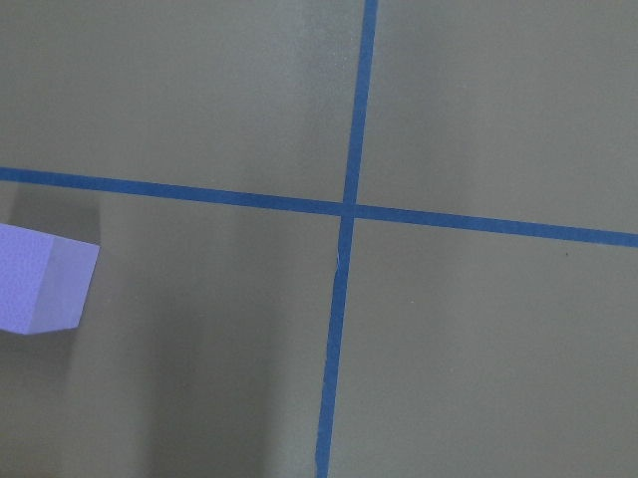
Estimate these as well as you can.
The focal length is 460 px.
Query: How far apart are the purple block @ (40, 289) and the surface at (496, 148) in real space, point to point (metres)? Roughly is fine. Number only.
Result: 0.32
Query: dist the surface at (260, 278) to the surface at (140, 107) (metres)? Roughly is fine. Number only.
Result: 0.16
Query: Looking at this photo, what's the depth of the surface at (265, 419) (metres)? Roughly is fine. Number only.
Result: 0.33
